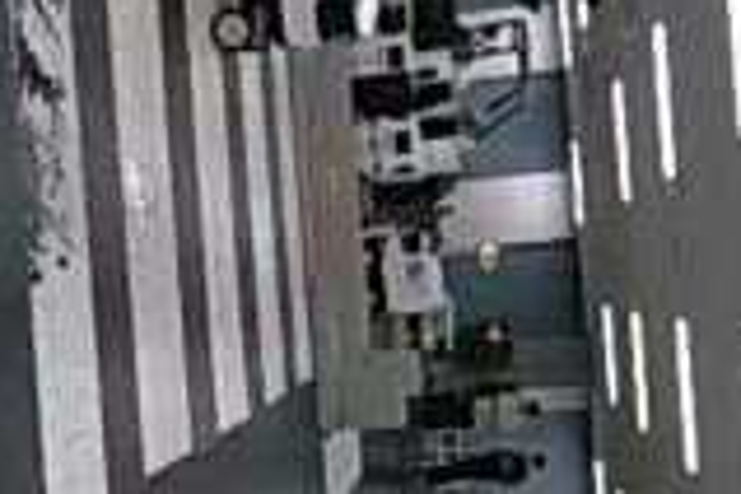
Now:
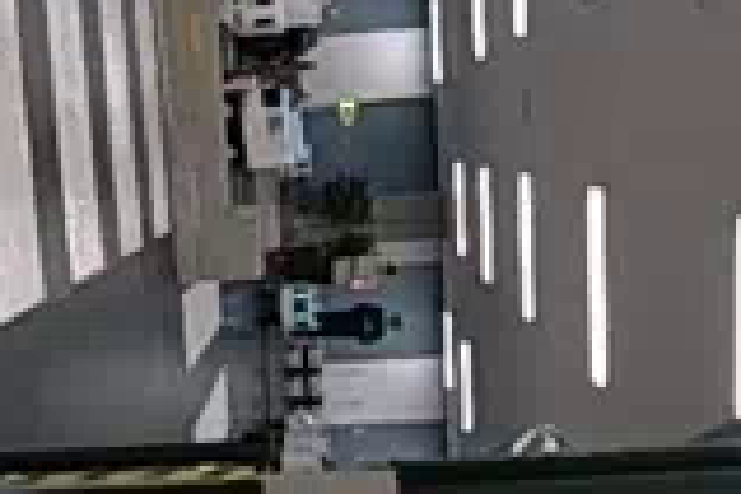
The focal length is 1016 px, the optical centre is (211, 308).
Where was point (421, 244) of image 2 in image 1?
[568, 390]
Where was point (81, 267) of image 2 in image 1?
[227, 418]
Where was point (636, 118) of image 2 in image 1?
out of view
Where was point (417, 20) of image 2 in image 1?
[556, 164]
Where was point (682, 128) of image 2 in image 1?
out of view
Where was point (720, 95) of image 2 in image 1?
out of view
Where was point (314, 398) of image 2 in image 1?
out of view
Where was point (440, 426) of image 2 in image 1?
out of view
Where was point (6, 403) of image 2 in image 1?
out of view
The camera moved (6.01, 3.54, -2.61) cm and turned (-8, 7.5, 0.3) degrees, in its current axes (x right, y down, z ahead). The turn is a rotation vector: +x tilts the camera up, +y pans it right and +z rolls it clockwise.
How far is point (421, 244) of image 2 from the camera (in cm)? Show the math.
In image 1: (568, 390)
Lens distortion: small
With the camera's turn undone = (568, 390) rotated by (8, -7.5, -0.3) degrees = (424, 246)
Parallax in x = 424 - 421 = 3 px, too small to triangulate
Estimated depth ~ 1492.6 cm
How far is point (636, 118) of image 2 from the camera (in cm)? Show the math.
In image 1: out of view, so can't triangulate
Estimated depth ~ 535.1 cm
